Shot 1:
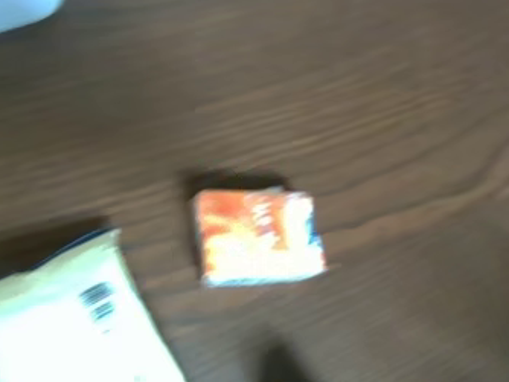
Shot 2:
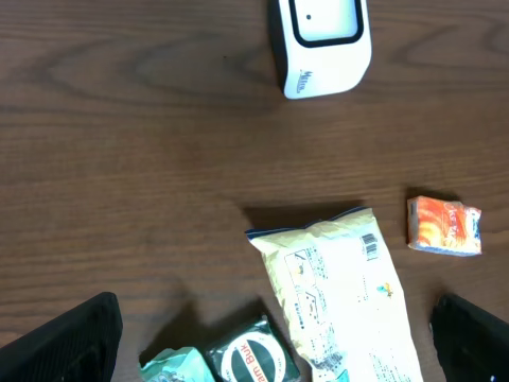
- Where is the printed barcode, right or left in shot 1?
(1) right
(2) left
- 2
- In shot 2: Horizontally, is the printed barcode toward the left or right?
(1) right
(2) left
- 1
